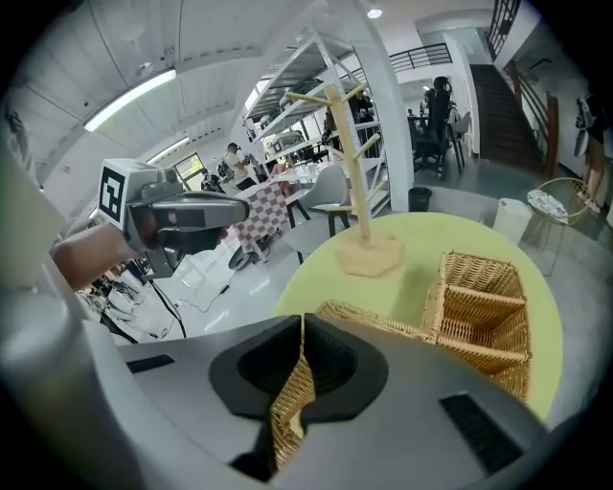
(1) Say which is nearer to the lens: the point at <404, 314> or the point at <253, 232>.
Solution: The point at <404, 314>
(2) camera to the point at <243, 299> distance pls
Roughly is fine.
Solution: ~140 cm
(3) Which has more distance from the camera: the point at <186, 195> or the point at <230, 249>?
Solution: The point at <230, 249>
(4) At what distance from the camera does the point at <402, 214> appear? Roughly is fine.
Solution: ~40 cm
